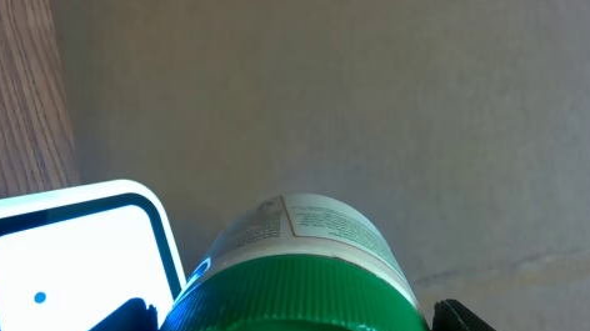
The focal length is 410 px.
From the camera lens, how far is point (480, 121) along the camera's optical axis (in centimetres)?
23.1

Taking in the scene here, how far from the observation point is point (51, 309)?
0.502ft

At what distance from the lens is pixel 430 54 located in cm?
24.6

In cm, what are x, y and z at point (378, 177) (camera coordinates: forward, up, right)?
(24.4, -0.8, 5.0)

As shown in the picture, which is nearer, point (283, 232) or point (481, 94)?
point (283, 232)

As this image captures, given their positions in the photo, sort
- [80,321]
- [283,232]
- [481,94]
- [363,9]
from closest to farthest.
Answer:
[283,232]
[80,321]
[481,94]
[363,9]

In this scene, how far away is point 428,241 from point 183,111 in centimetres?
18.6

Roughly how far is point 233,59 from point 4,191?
0.160m

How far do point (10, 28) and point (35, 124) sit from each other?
0.067 metres

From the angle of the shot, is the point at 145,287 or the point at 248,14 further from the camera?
the point at 248,14

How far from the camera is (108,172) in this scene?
299 millimetres

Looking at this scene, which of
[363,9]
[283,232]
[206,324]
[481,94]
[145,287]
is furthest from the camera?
[363,9]

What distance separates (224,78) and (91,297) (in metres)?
0.169

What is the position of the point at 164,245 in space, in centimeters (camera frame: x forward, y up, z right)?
(20.3, -4.0, -6.5)

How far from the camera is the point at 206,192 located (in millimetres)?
275

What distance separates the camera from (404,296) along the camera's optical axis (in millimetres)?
84

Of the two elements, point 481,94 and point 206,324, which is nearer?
point 206,324

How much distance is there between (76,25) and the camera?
1.083 ft

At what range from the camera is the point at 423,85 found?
24.4 cm

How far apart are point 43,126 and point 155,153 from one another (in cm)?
7.2

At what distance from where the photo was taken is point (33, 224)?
0.515ft

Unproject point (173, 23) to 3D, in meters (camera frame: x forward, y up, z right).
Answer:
(0.306, 0.106, -0.091)

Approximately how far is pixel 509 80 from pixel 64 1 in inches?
13.10
